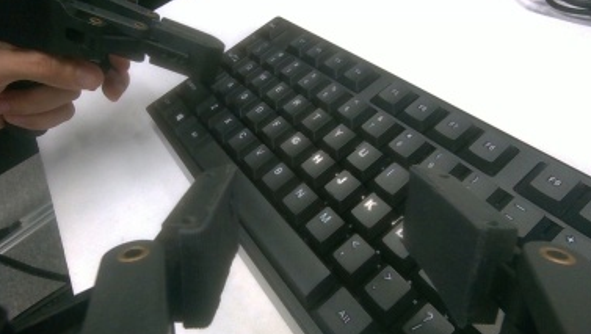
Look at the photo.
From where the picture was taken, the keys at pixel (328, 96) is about twenty centimetres away.
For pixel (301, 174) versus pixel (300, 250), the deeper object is pixel (301, 174).
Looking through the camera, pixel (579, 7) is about twenty-two centimetres away.
